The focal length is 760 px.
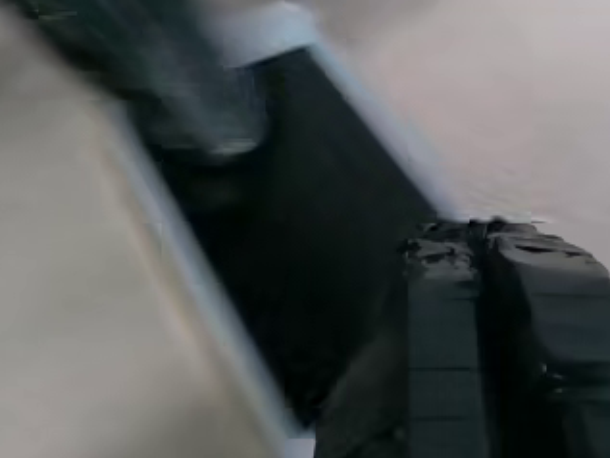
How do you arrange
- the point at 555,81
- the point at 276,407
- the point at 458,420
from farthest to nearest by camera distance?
1. the point at 555,81
2. the point at 276,407
3. the point at 458,420

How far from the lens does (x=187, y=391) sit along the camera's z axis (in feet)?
0.470

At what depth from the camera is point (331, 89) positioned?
17.6cm

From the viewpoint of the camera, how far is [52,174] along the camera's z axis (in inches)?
6.48

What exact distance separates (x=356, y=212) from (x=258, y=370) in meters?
0.038

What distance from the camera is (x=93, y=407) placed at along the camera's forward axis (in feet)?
0.468

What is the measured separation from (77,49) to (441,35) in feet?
0.280

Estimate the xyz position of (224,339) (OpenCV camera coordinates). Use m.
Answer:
(-0.015, 0.021, 0.148)

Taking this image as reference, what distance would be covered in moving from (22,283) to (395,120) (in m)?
0.085

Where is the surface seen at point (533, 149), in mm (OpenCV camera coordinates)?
(51, -18, 165)

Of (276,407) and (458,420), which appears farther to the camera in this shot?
(276,407)

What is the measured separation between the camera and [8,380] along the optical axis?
0.146 metres

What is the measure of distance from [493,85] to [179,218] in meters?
0.078

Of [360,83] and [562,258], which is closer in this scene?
[562,258]

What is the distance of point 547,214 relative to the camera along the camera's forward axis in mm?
157

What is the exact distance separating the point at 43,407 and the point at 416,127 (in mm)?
93

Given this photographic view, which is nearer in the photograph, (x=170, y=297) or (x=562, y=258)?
(x=562, y=258)

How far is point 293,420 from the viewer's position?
139mm

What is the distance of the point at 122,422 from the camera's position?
0.463ft

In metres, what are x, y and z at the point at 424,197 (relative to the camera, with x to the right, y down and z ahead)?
(0.026, -0.007, 0.162)

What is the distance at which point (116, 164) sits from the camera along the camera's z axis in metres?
0.165

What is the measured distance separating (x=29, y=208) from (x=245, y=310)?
0.164ft

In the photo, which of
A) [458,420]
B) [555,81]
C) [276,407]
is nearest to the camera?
[458,420]
